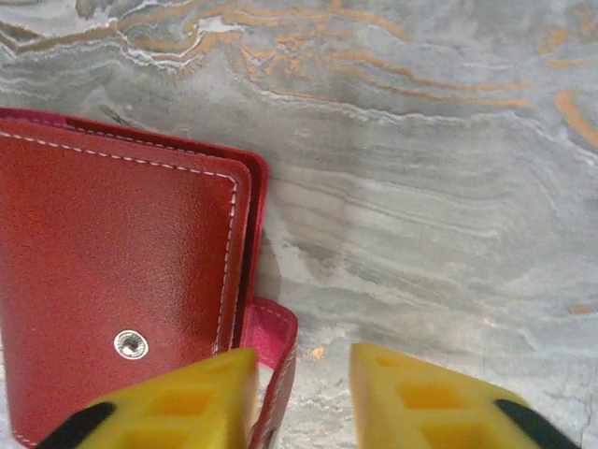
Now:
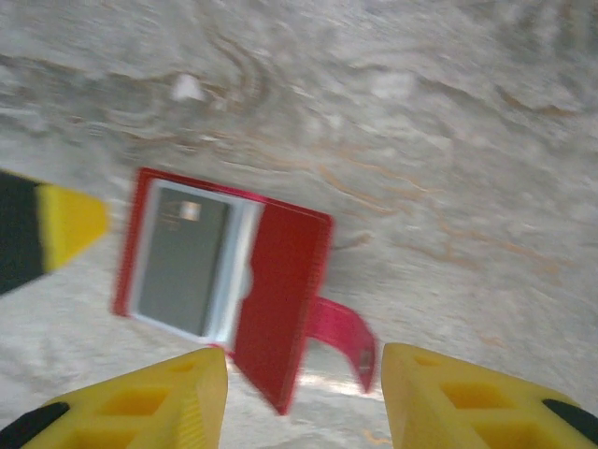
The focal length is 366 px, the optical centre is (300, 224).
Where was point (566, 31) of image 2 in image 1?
out of view
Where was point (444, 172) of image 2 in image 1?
out of view
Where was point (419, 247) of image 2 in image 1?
out of view
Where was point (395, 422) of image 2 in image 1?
on the gripper
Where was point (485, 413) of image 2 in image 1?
on the gripper
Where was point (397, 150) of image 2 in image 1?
out of view
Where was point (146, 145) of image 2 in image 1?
[53, 55]
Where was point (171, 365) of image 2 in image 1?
on the gripper
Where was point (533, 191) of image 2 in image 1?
out of view
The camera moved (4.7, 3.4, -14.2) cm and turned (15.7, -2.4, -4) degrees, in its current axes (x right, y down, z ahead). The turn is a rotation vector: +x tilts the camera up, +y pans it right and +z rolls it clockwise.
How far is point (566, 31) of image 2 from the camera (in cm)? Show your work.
In image 1: out of view, so can't triangulate
Estimated depth ≈ 18.2 cm
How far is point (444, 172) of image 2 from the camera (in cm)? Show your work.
In image 1: out of view, so can't triangulate
Estimated depth ≈ 19.9 cm
